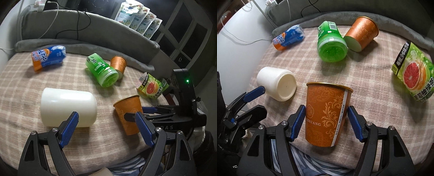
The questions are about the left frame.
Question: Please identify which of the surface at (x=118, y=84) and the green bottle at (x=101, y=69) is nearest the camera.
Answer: green bottle at (x=101, y=69)

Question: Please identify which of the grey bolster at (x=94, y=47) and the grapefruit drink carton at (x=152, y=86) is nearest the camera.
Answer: grapefruit drink carton

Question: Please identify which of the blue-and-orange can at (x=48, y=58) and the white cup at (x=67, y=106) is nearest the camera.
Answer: white cup

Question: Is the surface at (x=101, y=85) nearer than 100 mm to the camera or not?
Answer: No

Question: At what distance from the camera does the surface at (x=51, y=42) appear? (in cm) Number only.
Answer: 26.0

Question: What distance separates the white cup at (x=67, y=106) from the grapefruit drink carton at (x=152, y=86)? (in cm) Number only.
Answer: 28.4

